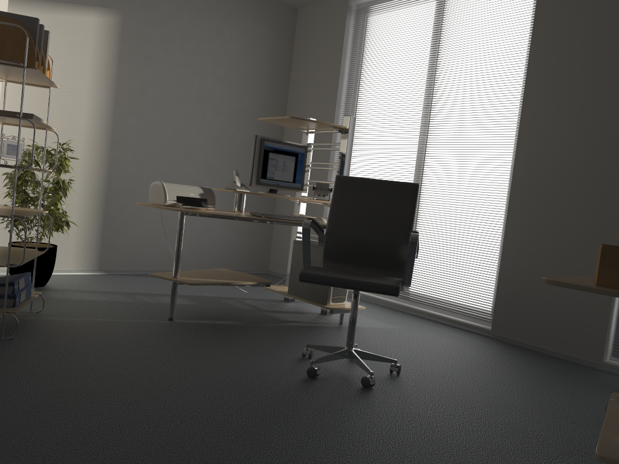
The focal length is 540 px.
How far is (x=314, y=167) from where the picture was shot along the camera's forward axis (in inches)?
175

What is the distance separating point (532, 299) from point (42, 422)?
10.6 feet

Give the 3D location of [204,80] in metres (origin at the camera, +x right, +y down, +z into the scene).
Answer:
(-1.05, -1.51, 5.33)

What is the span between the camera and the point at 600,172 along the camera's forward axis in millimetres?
3567

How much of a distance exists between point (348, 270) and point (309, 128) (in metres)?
1.72

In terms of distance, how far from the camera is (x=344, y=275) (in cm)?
257

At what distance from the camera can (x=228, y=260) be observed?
578 cm

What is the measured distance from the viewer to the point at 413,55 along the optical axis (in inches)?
197

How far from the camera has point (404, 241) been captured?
2.95 meters

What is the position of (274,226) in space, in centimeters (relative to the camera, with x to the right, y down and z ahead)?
(-40, -7, 613)

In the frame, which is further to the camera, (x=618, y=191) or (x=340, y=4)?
(x=340, y=4)

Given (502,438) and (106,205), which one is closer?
(502,438)

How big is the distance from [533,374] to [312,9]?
4.37 m

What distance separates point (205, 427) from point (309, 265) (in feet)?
3.45

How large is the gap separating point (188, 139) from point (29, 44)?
252 cm

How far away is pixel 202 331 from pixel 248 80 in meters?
3.25

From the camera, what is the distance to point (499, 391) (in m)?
2.81

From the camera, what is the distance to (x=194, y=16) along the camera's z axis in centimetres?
518

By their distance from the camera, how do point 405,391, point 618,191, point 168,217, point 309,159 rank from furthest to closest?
1. point 168,217
2. point 309,159
3. point 618,191
4. point 405,391

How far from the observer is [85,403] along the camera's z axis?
6.79 feet

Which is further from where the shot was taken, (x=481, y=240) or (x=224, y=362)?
(x=481, y=240)

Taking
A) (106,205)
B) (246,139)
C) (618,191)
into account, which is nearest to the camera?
(618,191)

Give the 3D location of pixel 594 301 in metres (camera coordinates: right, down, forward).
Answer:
(1.89, 0.46, 3.56)
